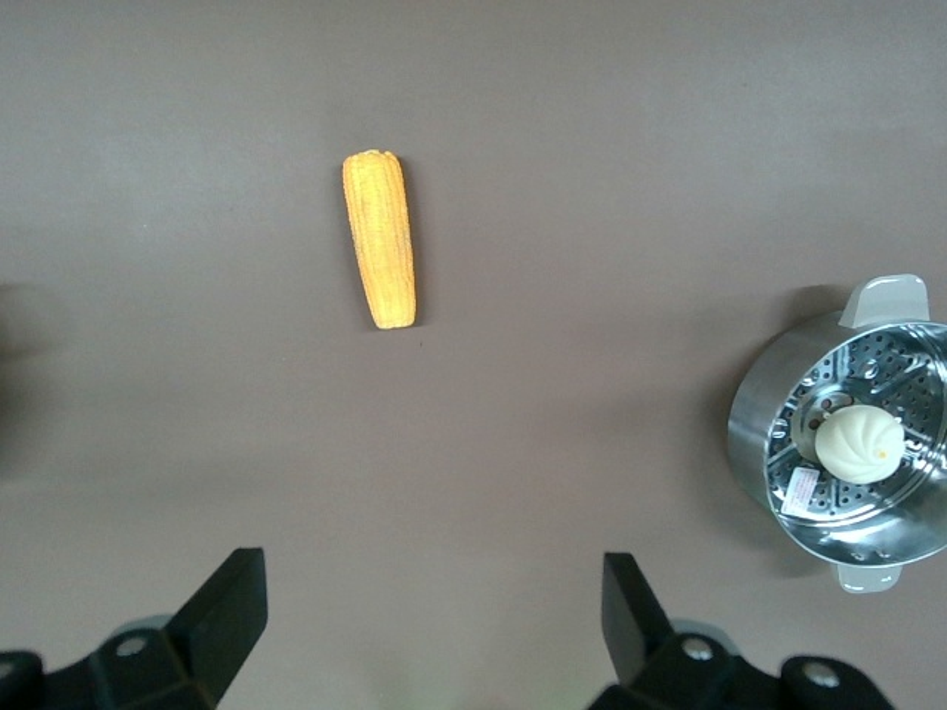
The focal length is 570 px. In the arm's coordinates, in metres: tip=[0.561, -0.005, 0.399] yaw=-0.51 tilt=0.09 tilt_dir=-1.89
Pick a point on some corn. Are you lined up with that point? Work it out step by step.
Corn: pixel (373, 181)
Spot straight below the gripper: (454, 335)
Offset right in the picture ≈ -0.065 m
Offset up in the picture ≈ 0.141 m
Picture right, in the arm's axes = (cos(yaw), sin(yaw)) = (cos(-0.51), sin(-0.51)) = (0.873, -0.488)
Picture up, in the arm's axes = (-sin(yaw), cos(yaw)) = (0.488, 0.873)
Move = offset right · picture right + offset up · picture up = -0.065 · (0.873, -0.488) + 0.141 · (0.488, 0.873) = (0.012, 0.155) m
Target = tip + move = (0.561, -0.005) + (0.012, 0.155) = (0.573, 0.150) m
Length of the move = √(0.012² + 0.155²) = 0.155 m
Lined up (within 0.02 m)? 0.155 ≥ 0.02, so no
